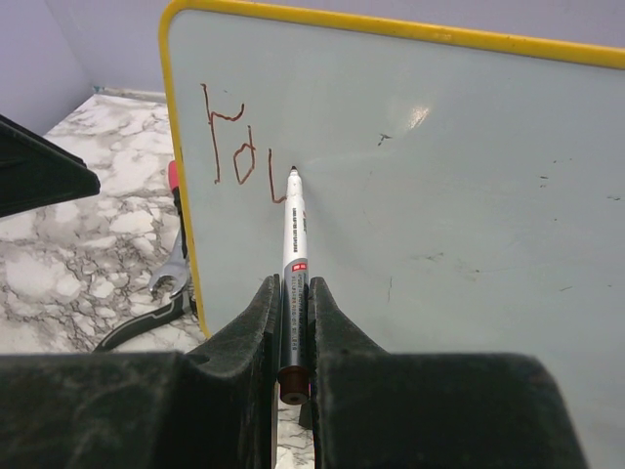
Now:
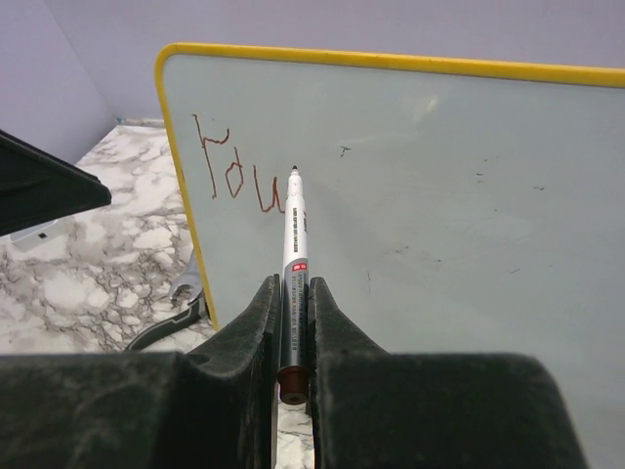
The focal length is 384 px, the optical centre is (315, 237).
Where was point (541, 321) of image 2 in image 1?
[587, 348]
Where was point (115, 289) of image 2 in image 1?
[88, 277]
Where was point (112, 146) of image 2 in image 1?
[89, 116]
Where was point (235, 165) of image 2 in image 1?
[247, 147]
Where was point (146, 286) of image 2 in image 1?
[124, 275]
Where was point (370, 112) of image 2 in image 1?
[420, 98]
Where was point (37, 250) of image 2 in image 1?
[0, 228]
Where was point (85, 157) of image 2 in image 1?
[57, 127]
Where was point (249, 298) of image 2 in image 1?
[245, 298]
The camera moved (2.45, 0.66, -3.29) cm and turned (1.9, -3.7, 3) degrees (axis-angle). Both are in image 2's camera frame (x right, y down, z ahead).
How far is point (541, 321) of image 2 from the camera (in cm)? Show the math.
Match in image 1: (587, 348)
Lens distortion: small
Without the rotation = (587, 348) rotated by (-1.9, 3.7, -3) degrees = (635, 352)
Parallax in x = 635 - 541 = 94 px
Pixels from centre = 635 - 315 = 320 px
Depth = (focal length × move right - pixels from centre × move ahead) / parallax = (384 × 2.45 - 320 × (-3.29)) / 94 = (940.8 - (-1052.8)) / 94 = 1993.6 / 94 = 21.2 cm
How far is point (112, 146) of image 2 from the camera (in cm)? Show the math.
Match in image 1: (89, 116)
Lens distortion: small
Without the rotation = (89, 116) rotated by (-1.9, 3.7, -3) degrees = (118, 145)
Parallax in x = 118 - 112 = 6 px, too small to triangulate
Depth ≈ 70.6 cm
